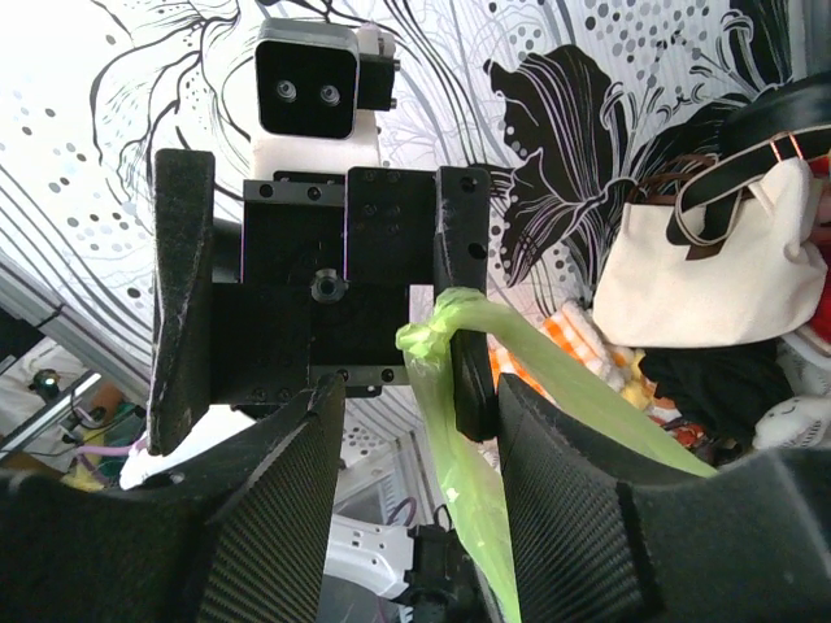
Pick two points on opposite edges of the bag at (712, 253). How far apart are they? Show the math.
Real span: about 21.7 cm
Endpoints: (712, 168), (712, 345)
Span in the image = 345 - 168 = 177 px
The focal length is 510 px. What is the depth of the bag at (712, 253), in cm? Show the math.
Depth = focal length * real span / span in the image = 510 * 21.7 / 177 = 62.5 cm
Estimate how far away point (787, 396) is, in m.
0.593
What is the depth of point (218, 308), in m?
0.188
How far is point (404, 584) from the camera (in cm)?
53.1
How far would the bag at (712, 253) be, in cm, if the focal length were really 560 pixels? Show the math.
Depth = focal length * real span / span in the image = 560 * 21.7 / 177 = 68.7 cm
